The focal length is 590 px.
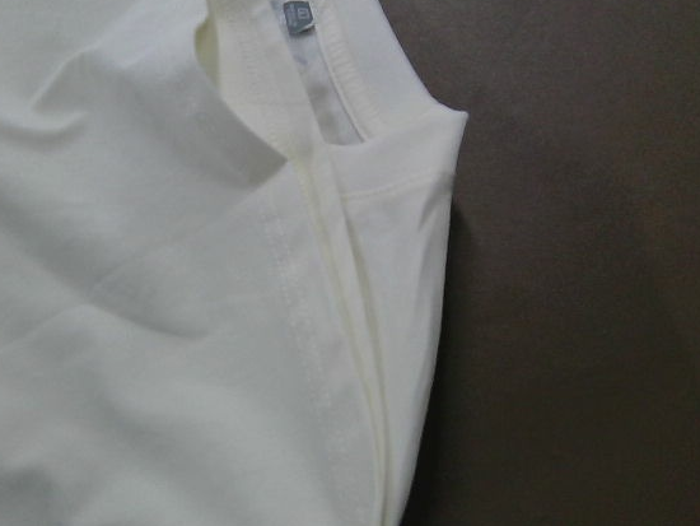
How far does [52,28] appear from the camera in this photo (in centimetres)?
27.1

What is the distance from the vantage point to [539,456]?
21.2 cm

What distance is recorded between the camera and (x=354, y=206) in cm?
23.9

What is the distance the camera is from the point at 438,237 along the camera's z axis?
23.9cm

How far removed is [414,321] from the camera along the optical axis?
239 mm

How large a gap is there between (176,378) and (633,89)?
20.6cm

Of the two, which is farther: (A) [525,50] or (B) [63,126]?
(B) [63,126]

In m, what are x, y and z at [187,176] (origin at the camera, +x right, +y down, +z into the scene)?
(-0.070, -0.037, 0.250)

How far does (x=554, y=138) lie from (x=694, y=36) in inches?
2.43

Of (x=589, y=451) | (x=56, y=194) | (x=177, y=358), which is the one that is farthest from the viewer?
(x=56, y=194)

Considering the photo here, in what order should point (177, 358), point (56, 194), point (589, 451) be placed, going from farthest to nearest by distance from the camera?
point (56, 194) → point (177, 358) → point (589, 451)

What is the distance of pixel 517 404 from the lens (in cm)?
21.6

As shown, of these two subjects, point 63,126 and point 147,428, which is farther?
point 63,126

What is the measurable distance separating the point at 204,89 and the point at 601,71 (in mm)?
158

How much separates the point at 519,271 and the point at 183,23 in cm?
17.5

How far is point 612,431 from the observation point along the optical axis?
209mm

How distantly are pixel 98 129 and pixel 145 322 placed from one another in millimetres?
90

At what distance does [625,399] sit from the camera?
0.209 m

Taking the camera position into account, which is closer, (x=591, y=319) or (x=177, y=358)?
(x=591, y=319)

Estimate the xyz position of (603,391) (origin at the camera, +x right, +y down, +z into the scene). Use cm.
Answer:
(8.9, 4.5, 21.0)

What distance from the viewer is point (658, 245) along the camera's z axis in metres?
0.212

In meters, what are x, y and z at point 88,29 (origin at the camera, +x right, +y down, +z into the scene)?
(-0.121, -0.108, 0.266)

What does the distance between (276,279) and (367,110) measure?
7.9 centimetres
